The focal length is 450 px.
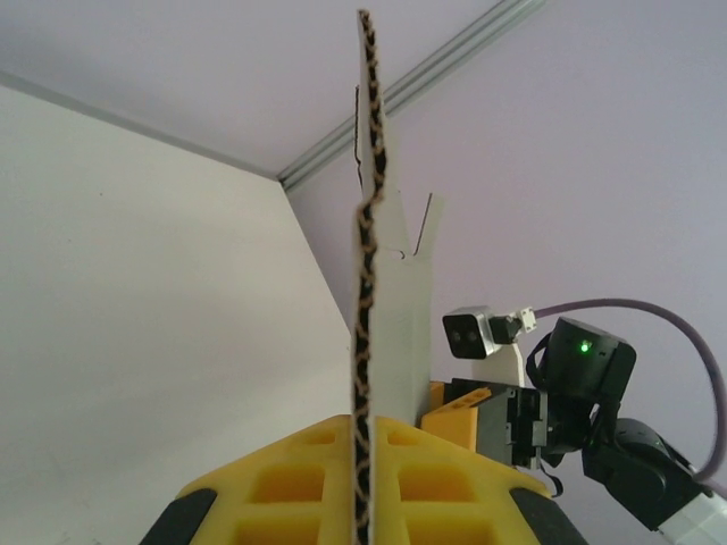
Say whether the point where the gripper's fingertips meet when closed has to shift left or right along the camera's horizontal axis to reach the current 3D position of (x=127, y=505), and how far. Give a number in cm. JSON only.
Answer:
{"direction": "left", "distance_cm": 18.4}

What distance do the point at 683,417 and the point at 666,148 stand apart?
407 millimetres

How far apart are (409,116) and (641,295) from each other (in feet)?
1.571

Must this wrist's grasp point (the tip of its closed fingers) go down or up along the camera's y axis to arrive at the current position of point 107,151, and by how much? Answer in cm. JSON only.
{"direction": "up", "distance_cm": 17.9}

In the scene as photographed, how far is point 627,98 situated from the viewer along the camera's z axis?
0.665 metres

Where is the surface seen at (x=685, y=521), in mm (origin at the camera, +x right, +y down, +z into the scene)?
(260, 199, 352)

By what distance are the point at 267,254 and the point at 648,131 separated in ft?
1.989

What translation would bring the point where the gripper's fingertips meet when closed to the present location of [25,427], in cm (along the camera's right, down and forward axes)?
(-24.1, 7.7, 22.3)

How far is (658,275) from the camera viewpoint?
0.666 m

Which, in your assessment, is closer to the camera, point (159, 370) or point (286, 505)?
point (286, 505)

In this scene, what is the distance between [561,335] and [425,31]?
0.547 m

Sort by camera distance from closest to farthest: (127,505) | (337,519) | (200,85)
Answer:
(337,519)
(127,505)
(200,85)

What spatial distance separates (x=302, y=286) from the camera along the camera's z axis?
746 mm

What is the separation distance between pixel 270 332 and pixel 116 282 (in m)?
0.220

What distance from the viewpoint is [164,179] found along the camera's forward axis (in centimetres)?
58.8

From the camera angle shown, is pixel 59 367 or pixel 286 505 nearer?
pixel 286 505

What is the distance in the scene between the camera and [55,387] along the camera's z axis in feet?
1.134

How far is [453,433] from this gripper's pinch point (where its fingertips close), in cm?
20.8

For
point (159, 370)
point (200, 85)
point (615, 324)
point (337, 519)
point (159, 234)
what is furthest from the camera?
point (615, 324)

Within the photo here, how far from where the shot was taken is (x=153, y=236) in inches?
20.46

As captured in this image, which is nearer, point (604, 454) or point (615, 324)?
point (604, 454)

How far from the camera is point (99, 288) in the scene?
42.3cm

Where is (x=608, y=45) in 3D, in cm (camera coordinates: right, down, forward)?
(37.8, -34.4, 66.9)

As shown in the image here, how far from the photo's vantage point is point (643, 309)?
0.658 m

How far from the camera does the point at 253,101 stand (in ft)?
2.222

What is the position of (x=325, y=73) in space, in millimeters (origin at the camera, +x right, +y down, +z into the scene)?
(-53, -312, 694)

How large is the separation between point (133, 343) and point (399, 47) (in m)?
0.584
